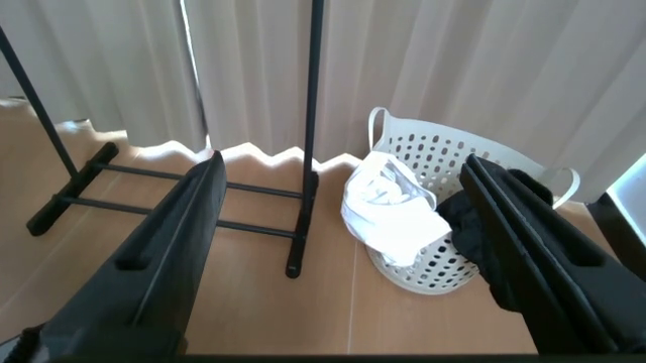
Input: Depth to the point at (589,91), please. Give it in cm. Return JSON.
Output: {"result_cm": 91.5}
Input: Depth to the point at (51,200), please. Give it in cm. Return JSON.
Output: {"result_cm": 99.4}
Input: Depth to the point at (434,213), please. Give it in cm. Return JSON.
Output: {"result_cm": 66.1}
